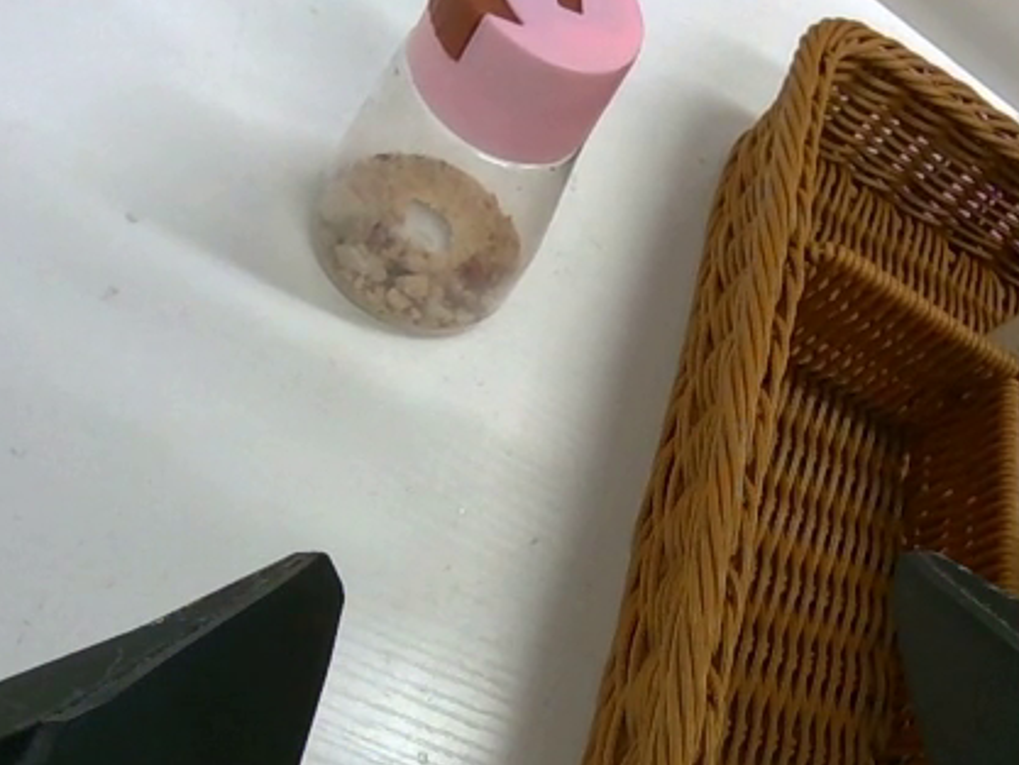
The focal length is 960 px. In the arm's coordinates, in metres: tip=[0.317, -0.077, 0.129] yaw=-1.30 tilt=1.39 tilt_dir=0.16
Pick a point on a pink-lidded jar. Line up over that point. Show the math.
Pink-lidded jar: pixel (477, 128)
Spot straight below the gripper: (386, 724)
Gap right in the image ≈ -0.019 m (as if seen from straight overhead; perspective puts the point's pixel right of the landing spot)
Gap up in the image ≈ 0.118 m
Image right, in the arm's axes = (cos(yaw), sin(yaw)) = (cos(-1.30), sin(-1.30)) = (0.267, -0.964)
Image up, in the arm's axes = (-sin(yaw), cos(yaw)) = (0.964, 0.267)
Move = gap right × image right + gap up × image up = -0.019 × (0.267, -0.964) + 0.118 × (0.964, 0.267) = (0.109, 0.050) m
Goal = tip + move = (0.317, -0.077) + (0.109, 0.050) = (0.426, -0.027) m
Distance to move = √(0.109² + 0.050²) = 0.120 m
Lined up to begin with (within 0.02 m)? 0.120 ≥ 0.02, so no
